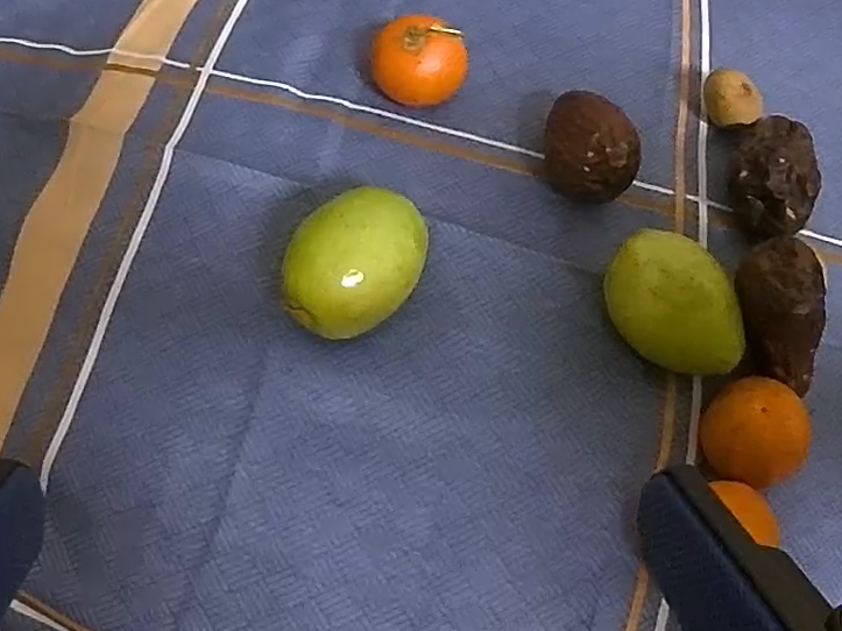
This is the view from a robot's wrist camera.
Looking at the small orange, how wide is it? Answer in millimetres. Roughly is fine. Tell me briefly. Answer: Probably around 36 millimeters.
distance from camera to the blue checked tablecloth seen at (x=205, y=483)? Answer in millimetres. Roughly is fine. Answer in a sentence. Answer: The camera is 207 millimeters from the blue checked tablecloth.
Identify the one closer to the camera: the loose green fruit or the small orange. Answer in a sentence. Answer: The loose green fruit is in front.
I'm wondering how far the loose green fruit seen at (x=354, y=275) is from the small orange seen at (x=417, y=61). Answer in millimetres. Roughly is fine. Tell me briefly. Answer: Approximately 88 millimeters.
